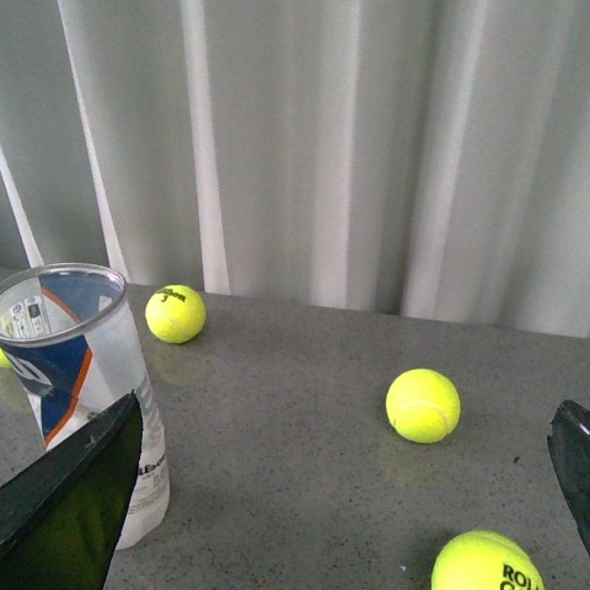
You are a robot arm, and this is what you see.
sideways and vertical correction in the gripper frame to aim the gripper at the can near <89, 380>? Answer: Move the gripper 12.7 centimeters to the left and 10.8 centimeters down.
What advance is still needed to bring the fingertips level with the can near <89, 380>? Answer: Approximately 14.1 centimeters.
